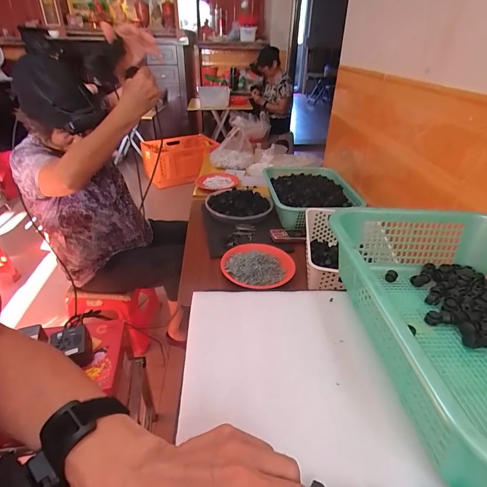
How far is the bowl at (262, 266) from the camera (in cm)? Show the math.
Endpoints: (220, 266), (295, 266)
True span: about 20.2 cm
Span in the image = 295 - 220 = 75 px
Focal length: about 320 px
Depth = focal length * true span / span in the image = 320 * 20.2 / 75 = 86.2 cm
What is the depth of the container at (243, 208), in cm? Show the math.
Endpoints: (204, 205), (273, 205)
True span: about 24.1 cm
Span in the image = 273 - 204 = 69 px
Depth = focal length * true span / span in the image = 320 * 24.1 / 69 = 111.8 cm
